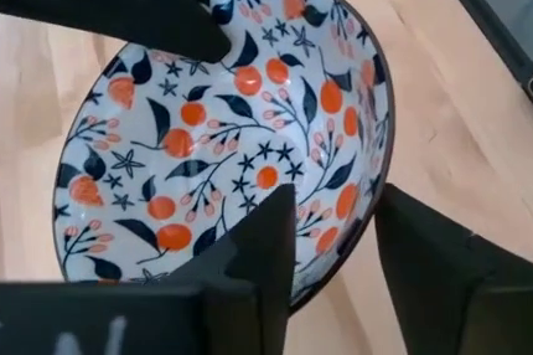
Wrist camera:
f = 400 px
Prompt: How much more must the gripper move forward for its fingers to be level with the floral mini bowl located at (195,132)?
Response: 6.3 centimetres

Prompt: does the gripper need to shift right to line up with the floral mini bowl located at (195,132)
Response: no

